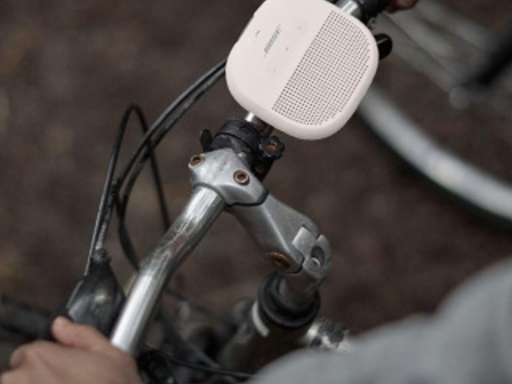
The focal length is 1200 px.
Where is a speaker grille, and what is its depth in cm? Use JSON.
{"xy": [327, 74], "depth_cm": 80.4}
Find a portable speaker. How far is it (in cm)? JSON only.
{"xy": [303, 64], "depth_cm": 80.2}
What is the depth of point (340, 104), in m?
0.801
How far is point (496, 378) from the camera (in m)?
0.598
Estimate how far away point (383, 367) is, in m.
0.618
